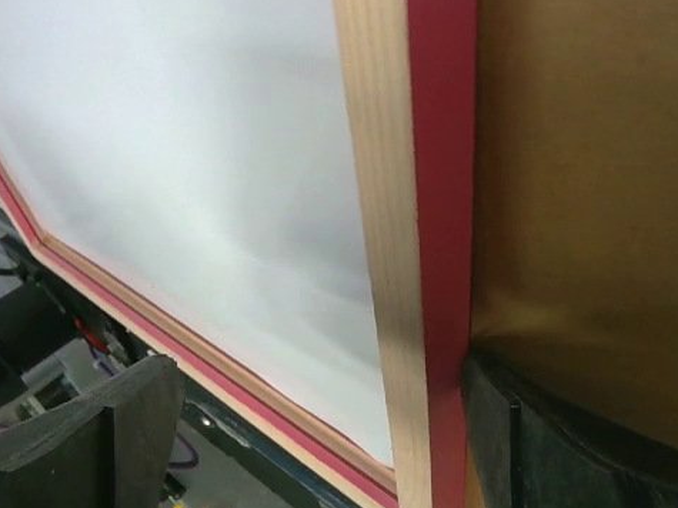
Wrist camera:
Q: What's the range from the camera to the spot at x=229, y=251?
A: 20.7 cm
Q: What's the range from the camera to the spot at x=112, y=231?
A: 28.9 cm
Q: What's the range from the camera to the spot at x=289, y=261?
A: 18.1 cm
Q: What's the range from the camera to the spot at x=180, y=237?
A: 23.1 cm
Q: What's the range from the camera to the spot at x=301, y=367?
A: 22.0 cm
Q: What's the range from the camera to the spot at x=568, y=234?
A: 10.8 cm
